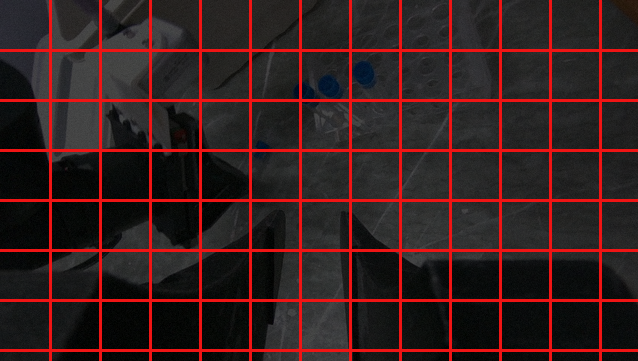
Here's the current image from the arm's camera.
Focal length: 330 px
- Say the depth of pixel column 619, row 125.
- 211 millimeters
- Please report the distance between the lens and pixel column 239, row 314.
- 75 millimeters
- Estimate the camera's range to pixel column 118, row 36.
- 184 millimeters
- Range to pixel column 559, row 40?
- 233 millimeters
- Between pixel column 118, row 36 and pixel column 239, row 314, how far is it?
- 184 millimeters
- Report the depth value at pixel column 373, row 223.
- 272 millimeters
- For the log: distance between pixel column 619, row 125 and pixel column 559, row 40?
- 72 millimeters
